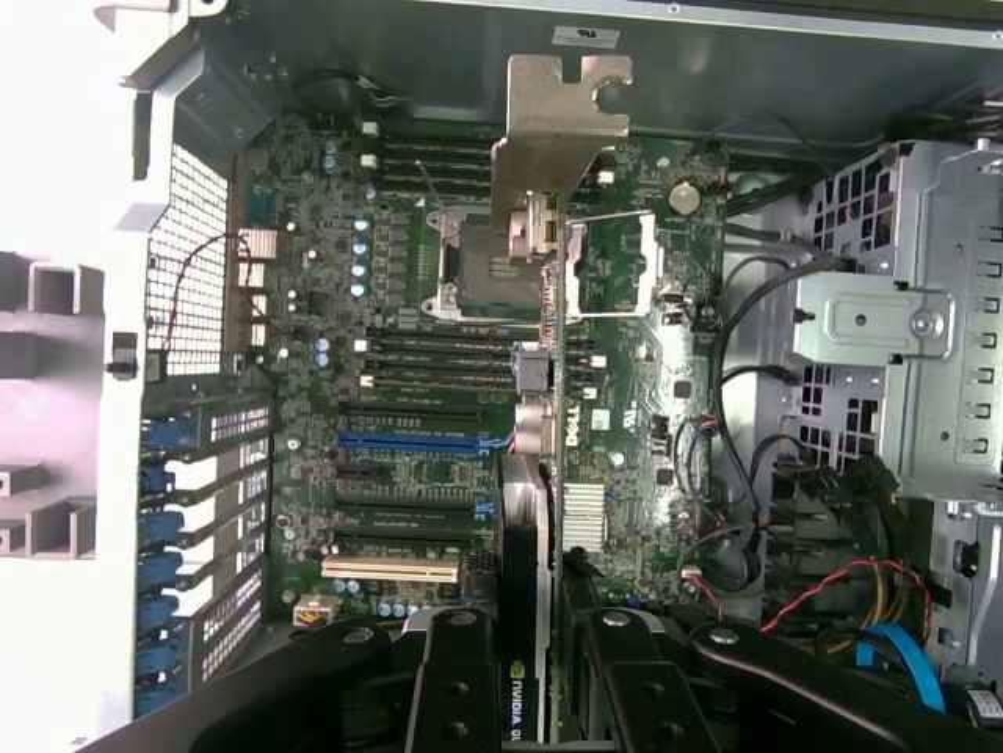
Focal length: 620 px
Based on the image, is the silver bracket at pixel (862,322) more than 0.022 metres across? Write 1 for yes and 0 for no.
1

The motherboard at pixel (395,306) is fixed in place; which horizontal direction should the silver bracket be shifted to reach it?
left

